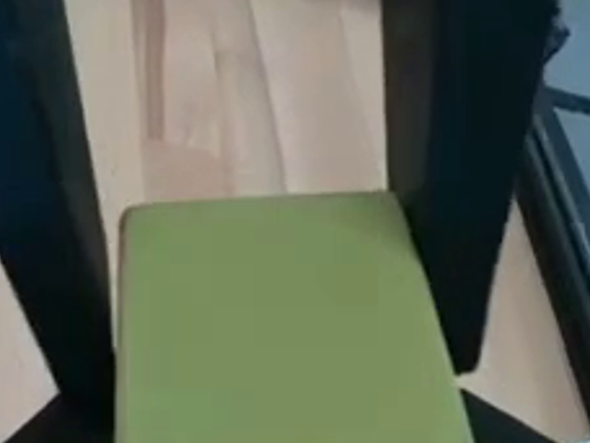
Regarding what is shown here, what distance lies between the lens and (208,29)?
0.48 meters

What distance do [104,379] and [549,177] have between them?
1.555 feet

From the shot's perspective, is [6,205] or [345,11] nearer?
[6,205]

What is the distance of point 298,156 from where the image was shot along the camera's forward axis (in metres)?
0.46

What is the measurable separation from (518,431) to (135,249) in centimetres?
4.3

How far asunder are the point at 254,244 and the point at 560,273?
0.44 metres

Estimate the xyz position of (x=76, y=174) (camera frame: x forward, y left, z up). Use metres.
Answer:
(0.085, 0.022, 0.005)

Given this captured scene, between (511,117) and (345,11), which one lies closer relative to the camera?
(511,117)

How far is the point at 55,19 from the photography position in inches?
3.38

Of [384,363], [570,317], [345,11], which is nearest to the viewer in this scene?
[384,363]

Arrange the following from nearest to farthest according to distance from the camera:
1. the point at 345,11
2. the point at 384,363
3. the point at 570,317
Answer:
the point at 384,363 < the point at 570,317 < the point at 345,11

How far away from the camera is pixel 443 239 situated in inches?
3.49

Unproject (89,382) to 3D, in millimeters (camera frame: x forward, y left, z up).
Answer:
(88, 22, -17)

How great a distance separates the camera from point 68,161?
83mm

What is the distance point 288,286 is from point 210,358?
11 mm

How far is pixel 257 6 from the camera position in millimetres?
510

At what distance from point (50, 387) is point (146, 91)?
0.17 m

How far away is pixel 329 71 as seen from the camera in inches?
20.07

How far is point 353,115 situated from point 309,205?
0.41 metres

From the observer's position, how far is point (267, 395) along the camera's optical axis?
0.07 meters

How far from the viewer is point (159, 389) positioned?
0.07 metres

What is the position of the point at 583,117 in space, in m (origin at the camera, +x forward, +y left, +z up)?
(2.137, -0.669, 0.240)
